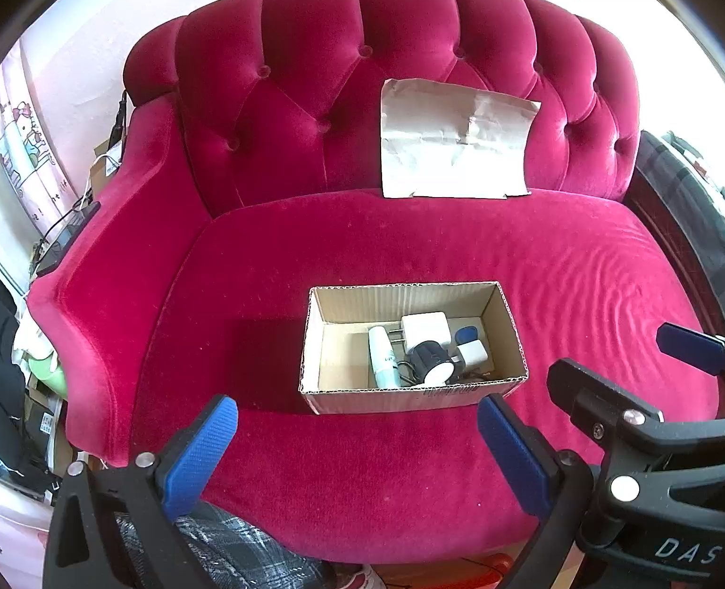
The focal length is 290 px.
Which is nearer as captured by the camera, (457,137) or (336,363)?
(336,363)

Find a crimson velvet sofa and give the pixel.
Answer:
(407, 237)

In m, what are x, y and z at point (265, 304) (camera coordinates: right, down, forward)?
(-0.130, 0.012, 0.377)

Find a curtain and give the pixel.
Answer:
(25, 153)

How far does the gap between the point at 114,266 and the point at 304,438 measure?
36.4 cm

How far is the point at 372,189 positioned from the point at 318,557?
23.00 inches

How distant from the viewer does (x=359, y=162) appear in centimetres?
51.4

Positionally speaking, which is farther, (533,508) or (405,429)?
(405,429)

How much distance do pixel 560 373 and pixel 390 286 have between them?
221 mm

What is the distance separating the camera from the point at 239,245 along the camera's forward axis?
1.511 ft

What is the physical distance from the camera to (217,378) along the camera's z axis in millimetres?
314

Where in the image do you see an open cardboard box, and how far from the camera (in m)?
(410, 398), 0.248 m

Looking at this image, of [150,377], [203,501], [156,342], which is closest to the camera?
[203,501]

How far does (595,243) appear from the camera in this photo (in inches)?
16.27

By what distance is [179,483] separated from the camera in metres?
0.059

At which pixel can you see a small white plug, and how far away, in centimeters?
[473,353], 28.5 centimeters

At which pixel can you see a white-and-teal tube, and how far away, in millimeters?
(382, 358), 296 millimeters

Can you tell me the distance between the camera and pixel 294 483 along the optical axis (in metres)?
0.244

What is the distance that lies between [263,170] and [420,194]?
1.001 feet

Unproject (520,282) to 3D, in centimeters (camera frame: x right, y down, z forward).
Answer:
(22.7, -2.1, 37.5)

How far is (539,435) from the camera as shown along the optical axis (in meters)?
0.074

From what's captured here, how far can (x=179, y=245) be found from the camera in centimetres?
46.2

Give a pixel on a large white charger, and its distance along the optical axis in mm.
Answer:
(426,329), 310 mm
